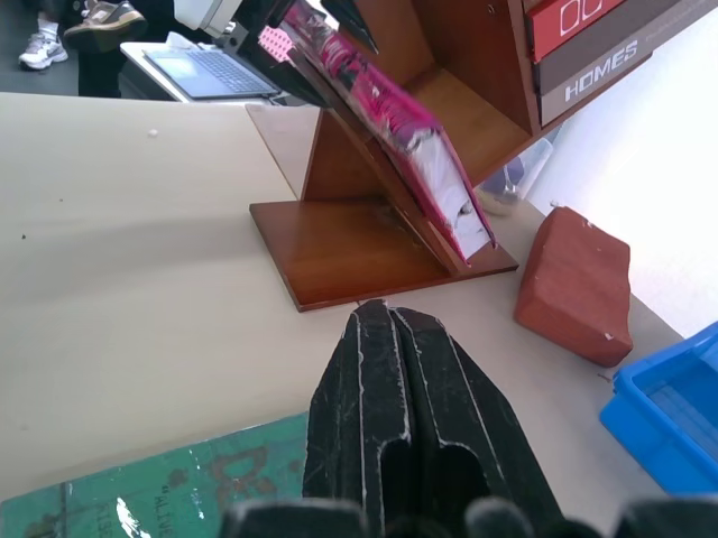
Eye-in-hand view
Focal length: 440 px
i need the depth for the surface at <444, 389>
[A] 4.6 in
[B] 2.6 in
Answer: B
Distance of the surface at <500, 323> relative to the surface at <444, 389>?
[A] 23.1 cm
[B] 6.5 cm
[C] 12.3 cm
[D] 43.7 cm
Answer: D
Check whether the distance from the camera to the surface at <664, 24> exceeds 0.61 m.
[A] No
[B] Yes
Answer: A
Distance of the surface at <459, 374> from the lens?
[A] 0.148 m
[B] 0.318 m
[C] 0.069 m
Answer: C
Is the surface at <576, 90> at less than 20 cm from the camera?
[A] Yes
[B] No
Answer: B
